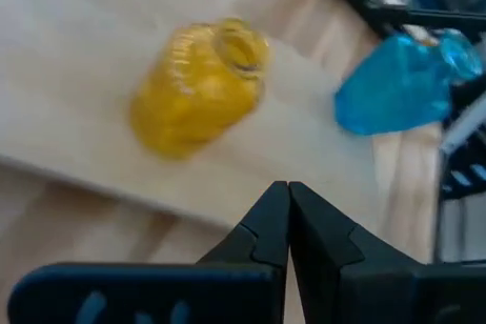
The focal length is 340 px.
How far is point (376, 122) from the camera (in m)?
0.34
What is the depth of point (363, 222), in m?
0.33
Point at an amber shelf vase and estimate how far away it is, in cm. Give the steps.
Location: (198, 87)
Endpoints: (156, 60), (244, 116)
Size in pixels = sqrt((244 - 156)^2 + (116 - 60)^2) = 104 px
True size: about 5.8 cm
Distance = focal length * true size / size in pixels = 340 * 5.8 / 104 = 19.0 cm
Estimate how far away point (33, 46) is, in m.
0.21
